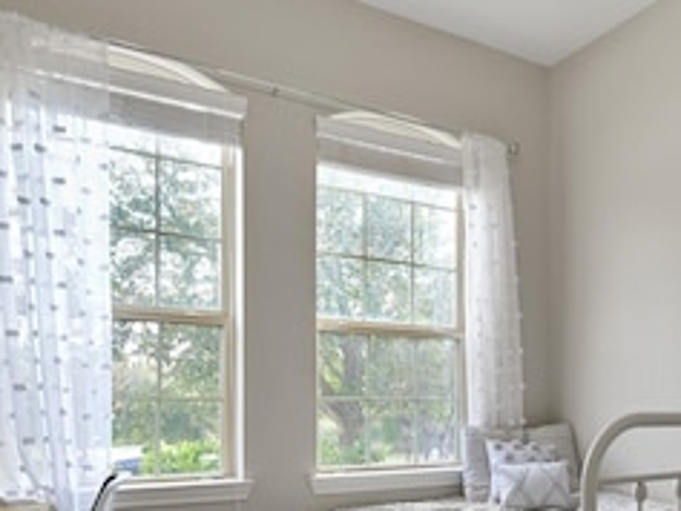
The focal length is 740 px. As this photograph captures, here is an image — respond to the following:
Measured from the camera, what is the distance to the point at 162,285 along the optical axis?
3.18 m

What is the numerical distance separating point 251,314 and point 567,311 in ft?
5.09

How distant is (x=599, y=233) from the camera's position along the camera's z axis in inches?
136

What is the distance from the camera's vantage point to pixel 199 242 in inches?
129

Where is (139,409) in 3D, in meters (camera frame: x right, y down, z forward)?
(-0.74, 0.62, 3.08)

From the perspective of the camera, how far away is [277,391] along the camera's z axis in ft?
10.4

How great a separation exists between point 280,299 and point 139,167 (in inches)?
28.2

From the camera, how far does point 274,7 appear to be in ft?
11.3

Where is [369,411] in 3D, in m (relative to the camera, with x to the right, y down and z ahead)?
(0.15, 0.73, 3.39)

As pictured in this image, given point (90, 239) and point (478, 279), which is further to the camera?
point (478, 279)

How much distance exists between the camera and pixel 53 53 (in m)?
3.05

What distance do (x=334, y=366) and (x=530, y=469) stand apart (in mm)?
987

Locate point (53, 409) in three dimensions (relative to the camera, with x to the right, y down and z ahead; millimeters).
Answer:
(-931, 550, 2767)

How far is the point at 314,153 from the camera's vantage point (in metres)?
3.39

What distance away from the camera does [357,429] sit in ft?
11.0

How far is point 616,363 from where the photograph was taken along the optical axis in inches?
128

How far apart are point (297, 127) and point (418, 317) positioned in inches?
38.7

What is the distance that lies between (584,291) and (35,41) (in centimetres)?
240

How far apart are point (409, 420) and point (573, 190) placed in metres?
1.42

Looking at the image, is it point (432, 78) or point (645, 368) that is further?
point (432, 78)
